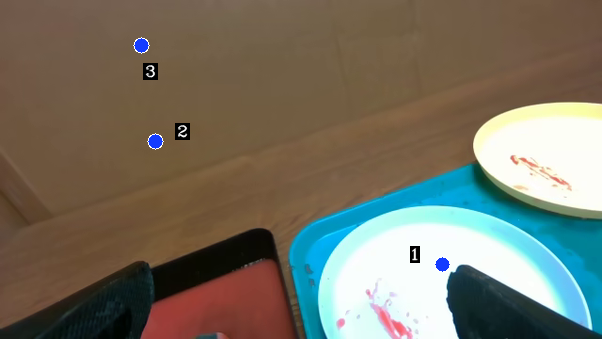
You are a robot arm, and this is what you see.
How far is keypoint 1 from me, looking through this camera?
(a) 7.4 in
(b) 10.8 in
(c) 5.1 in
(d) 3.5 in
b
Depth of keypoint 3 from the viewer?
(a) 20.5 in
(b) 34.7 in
a
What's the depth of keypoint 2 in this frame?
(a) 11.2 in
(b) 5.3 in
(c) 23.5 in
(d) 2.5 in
c
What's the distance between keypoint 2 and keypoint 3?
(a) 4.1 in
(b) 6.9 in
b
